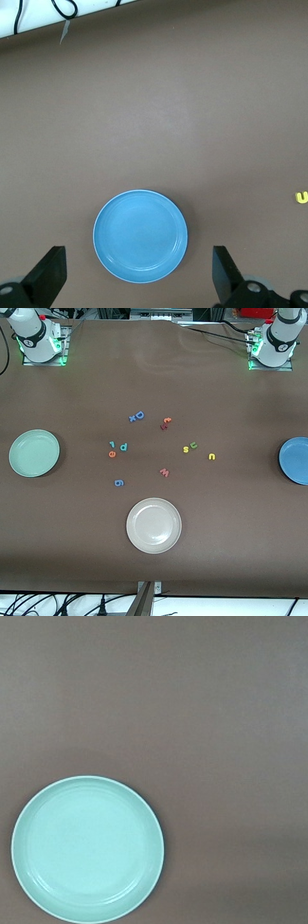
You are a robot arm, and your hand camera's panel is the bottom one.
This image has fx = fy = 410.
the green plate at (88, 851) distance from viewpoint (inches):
22
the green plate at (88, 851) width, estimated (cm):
20
